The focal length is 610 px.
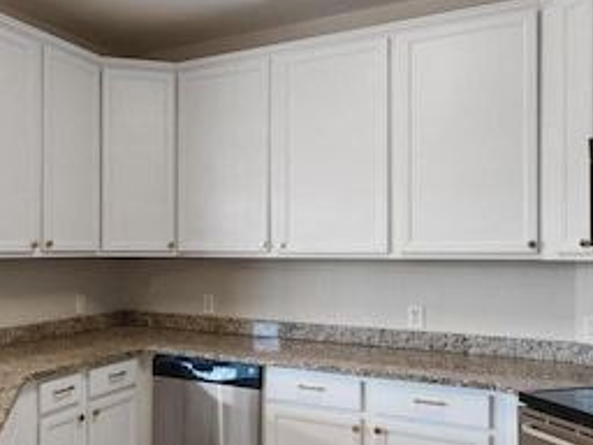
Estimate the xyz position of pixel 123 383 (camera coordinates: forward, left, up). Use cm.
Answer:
(285, 86, -80)

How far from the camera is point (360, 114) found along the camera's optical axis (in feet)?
9.84

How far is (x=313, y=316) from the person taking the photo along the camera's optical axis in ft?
10.9

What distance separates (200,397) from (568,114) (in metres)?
1.98

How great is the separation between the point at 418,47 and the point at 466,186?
671 millimetres

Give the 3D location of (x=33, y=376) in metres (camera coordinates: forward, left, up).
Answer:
(2.24, 1.05, -0.61)

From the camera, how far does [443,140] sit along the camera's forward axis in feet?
9.32

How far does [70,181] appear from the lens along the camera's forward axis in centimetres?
298

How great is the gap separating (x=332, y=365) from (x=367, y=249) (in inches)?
23.7

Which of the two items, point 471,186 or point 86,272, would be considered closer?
point 471,186

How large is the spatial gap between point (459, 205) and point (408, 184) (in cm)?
24

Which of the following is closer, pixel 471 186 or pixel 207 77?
pixel 471 186

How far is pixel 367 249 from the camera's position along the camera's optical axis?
9.69 feet

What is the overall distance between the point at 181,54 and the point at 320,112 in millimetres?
1227

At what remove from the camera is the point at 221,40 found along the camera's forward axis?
12.1 feet

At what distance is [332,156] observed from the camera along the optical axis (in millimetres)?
3043

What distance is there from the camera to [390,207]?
293 centimetres

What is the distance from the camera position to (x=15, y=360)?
2.49 meters

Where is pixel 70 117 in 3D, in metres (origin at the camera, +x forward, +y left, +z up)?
(2.98, 1.17, 0.54)

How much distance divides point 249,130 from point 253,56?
38cm
